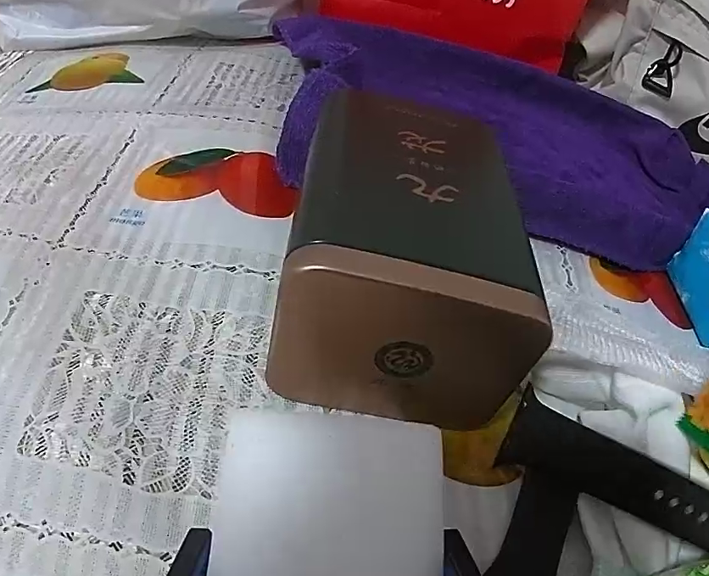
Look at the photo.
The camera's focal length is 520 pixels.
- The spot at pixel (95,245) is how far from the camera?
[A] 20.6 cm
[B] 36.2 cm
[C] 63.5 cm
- A
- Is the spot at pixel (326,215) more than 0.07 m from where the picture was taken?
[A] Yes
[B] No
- A
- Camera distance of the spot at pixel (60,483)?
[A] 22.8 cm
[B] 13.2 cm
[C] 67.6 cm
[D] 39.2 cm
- B
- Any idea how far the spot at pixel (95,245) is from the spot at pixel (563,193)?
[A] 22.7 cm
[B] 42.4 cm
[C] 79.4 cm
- A
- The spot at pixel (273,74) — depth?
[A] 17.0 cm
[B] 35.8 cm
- B
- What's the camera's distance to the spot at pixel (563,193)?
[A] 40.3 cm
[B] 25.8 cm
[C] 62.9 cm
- B
